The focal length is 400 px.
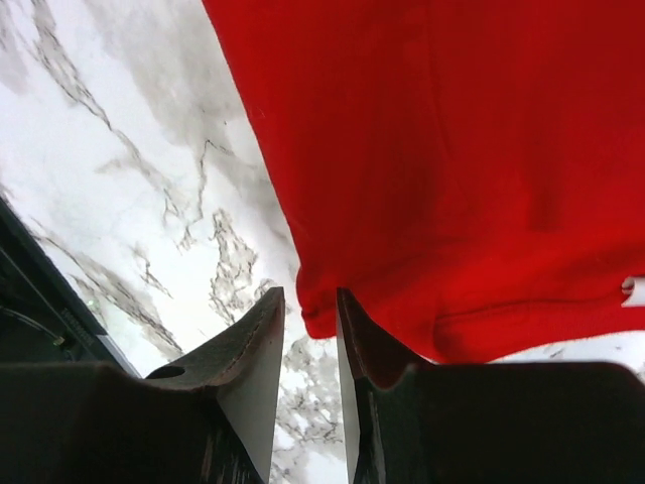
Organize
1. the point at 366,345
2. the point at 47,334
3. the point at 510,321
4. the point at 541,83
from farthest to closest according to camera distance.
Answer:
1. the point at 47,334
2. the point at 510,321
3. the point at 541,83
4. the point at 366,345

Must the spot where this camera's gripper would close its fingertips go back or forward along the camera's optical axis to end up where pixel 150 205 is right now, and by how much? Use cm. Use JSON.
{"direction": "forward", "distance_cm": 2.3}

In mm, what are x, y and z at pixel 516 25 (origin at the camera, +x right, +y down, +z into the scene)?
(50, -57, 102)

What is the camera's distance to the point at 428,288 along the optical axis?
0.160 metres

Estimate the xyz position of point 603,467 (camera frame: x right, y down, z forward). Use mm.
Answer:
(20, 16, 29)

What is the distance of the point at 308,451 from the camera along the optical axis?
30.7 cm

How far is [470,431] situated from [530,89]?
0.111 metres

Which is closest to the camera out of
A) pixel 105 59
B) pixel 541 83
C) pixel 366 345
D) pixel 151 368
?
pixel 366 345

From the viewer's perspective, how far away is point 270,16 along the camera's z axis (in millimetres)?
111

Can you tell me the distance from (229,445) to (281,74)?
10.1 cm

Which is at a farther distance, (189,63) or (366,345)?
(189,63)

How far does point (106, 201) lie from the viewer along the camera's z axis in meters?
0.176

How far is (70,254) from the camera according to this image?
0.208 m

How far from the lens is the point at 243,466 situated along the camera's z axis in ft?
0.254

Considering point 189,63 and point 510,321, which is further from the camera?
point 510,321

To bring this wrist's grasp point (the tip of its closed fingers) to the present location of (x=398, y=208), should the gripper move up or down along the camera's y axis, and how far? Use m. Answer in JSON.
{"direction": "up", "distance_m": 0.033}

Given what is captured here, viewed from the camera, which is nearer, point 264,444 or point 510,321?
point 264,444

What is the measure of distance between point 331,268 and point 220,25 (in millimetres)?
94

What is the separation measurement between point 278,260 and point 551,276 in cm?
11.0

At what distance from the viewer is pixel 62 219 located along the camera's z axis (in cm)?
19.0

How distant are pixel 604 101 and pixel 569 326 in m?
0.088

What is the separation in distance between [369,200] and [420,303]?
0.168 feet

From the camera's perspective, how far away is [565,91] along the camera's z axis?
0.110 metres

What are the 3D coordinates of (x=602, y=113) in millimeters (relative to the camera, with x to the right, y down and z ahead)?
(79, -37, 111)

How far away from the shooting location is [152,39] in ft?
0.410

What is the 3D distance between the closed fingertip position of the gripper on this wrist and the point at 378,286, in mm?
32

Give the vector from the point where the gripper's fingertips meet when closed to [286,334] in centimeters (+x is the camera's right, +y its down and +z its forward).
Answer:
(-1.5, 2.9, 6.3)
